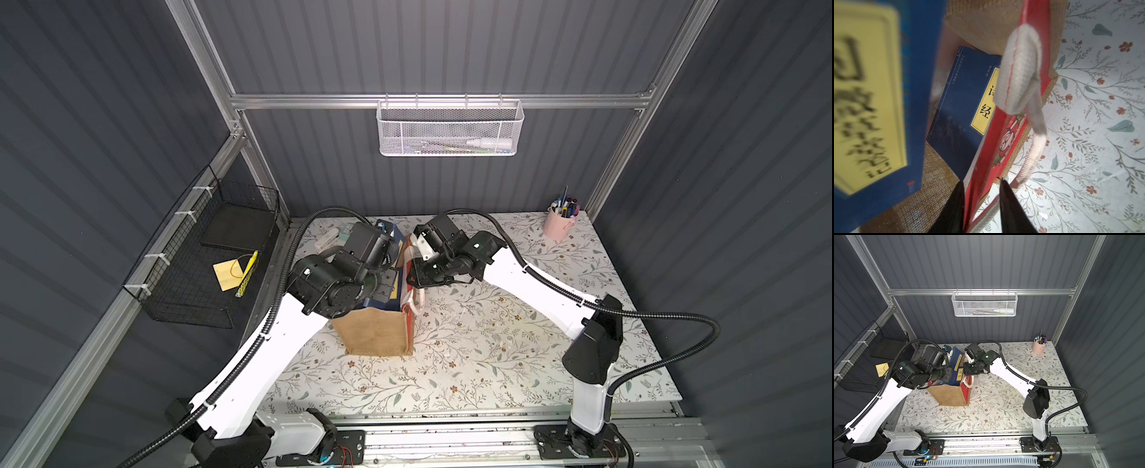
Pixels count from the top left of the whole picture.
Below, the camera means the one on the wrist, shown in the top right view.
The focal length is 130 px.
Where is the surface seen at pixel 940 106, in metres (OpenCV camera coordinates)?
(-0.087, -0.016, 0.226)

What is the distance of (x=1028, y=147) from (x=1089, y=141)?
10.9 centimetres

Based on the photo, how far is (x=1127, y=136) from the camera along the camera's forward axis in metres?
0.228

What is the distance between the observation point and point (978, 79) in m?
0.193

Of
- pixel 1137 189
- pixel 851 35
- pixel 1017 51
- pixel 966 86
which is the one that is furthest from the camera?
pixel 1137 189

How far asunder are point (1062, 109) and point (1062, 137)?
5.2cm

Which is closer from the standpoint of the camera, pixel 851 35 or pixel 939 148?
pixel 851 35

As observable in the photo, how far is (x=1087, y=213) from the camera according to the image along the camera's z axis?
24.8 cm

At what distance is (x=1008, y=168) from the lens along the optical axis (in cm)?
29.5

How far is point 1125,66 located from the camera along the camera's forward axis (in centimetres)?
23.0

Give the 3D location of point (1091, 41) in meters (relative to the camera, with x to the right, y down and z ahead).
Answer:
(0.188, -0.130, 0.248)

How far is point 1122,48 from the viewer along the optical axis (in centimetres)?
23.2

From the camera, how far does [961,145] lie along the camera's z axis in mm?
206

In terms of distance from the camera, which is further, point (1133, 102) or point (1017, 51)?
point (1133, 102)

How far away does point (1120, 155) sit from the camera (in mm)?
231

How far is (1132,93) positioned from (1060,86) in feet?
0.344

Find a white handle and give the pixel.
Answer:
(1019, 71)

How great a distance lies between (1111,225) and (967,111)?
0.304 m
